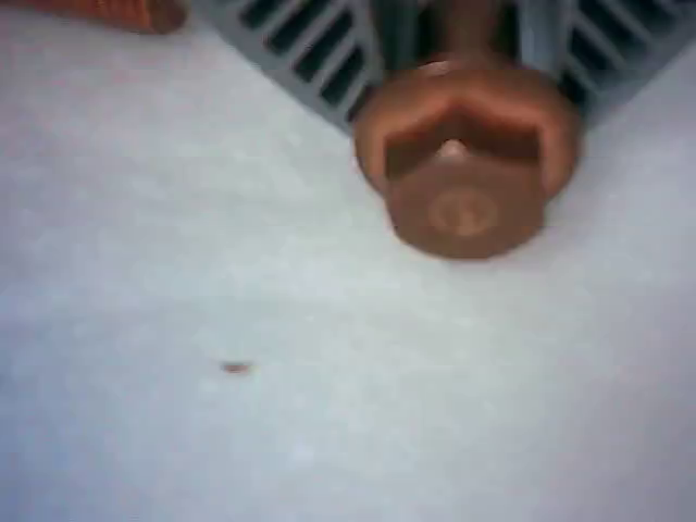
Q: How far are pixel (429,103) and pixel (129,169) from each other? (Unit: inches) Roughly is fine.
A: ~2 inches
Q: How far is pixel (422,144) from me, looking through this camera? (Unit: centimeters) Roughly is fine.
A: Roughly 7 centimeters from the viewpoint.
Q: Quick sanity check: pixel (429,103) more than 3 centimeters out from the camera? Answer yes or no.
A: Yes
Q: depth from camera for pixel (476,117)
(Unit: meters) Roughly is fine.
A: About 0.07 meters.
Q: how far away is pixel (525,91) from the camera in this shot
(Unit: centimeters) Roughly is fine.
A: The camera is 7 centimeters from pixel (525,91).
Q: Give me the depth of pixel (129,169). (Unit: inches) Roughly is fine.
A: Maybe 4 inches.
